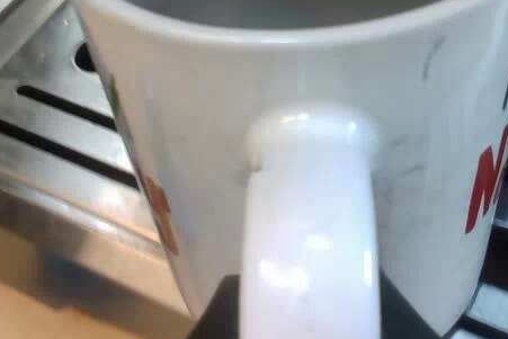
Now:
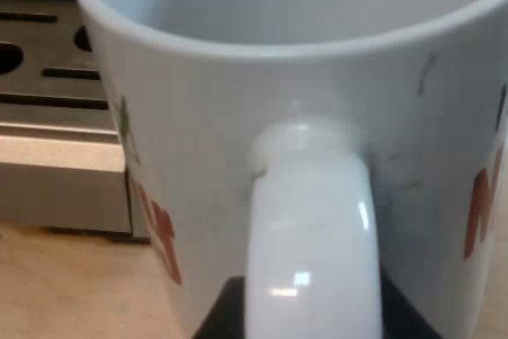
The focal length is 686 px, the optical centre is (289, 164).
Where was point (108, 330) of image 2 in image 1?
out of view
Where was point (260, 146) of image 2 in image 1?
moved
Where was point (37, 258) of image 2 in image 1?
out of view
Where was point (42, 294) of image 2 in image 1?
out of view
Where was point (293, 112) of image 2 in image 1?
moved
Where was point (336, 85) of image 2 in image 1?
moved
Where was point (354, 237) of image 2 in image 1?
moved
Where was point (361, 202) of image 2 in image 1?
moved
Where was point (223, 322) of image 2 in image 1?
on the gripper
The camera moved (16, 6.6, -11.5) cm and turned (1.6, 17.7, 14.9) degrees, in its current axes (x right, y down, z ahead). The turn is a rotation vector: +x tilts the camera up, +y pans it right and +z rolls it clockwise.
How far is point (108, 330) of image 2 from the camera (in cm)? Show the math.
In image 1: out of view, so can't triangulate
Depth by eye ≈ 29.2 cm
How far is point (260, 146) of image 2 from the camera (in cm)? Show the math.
In image 1: it moved, so can't triangulate
Depth by eye ≈ 10.1 cm
